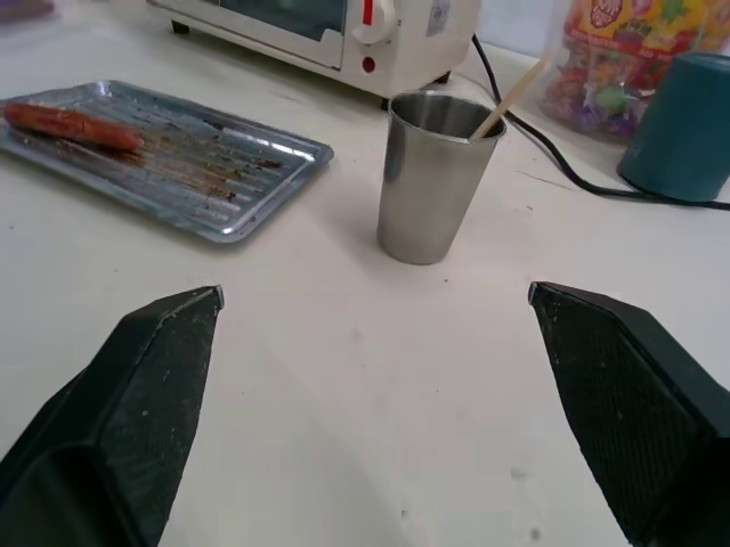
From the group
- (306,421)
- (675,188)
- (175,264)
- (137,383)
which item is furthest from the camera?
(675,188)

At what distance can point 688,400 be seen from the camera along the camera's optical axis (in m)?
0.06

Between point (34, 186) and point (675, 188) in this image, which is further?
point (675, 188)

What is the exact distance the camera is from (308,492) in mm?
167

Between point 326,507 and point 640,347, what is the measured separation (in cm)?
13.3

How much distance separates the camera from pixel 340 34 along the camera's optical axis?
1.374 ft

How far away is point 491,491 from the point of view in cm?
17.5

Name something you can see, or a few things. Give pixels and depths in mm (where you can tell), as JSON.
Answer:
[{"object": "thin wooden skewer", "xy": [510, 94]}, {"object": "small steel cup", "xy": [430, 176], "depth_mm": 236}]

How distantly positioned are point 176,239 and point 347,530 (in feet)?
0.62

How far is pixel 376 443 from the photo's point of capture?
186 millimetres

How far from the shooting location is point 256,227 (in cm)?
28.0

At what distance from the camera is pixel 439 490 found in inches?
6.83

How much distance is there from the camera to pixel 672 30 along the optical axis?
0.42 metres

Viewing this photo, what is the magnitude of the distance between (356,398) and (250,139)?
24.8cm

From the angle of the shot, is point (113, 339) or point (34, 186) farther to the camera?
point (34, 186)

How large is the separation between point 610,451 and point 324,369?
0.15 m

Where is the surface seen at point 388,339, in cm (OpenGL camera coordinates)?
(1.6, -3.4, -23.3)

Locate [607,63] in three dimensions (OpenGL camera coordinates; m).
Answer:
(0.264, 0.222, -0.470)
